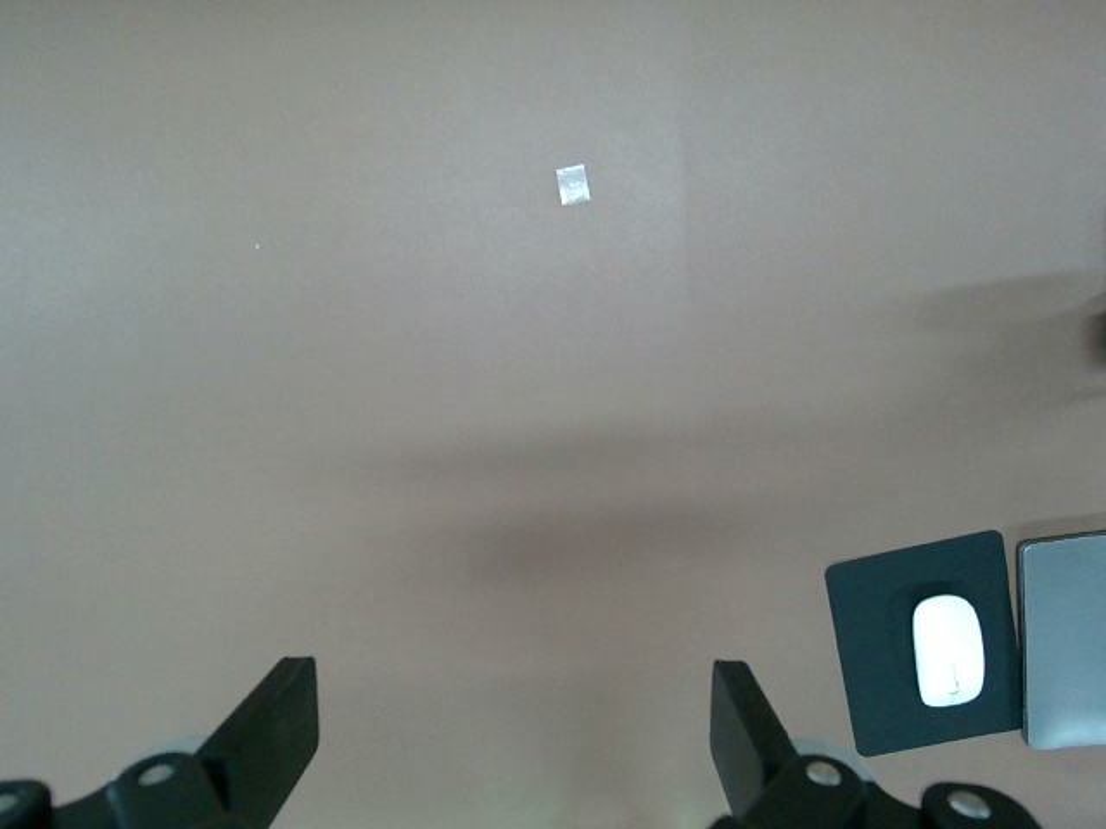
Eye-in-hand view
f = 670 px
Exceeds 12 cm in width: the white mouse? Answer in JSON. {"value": false}
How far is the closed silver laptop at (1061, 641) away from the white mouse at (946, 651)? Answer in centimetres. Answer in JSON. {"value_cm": 10.8}
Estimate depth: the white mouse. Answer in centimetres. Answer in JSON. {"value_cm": 61.0}
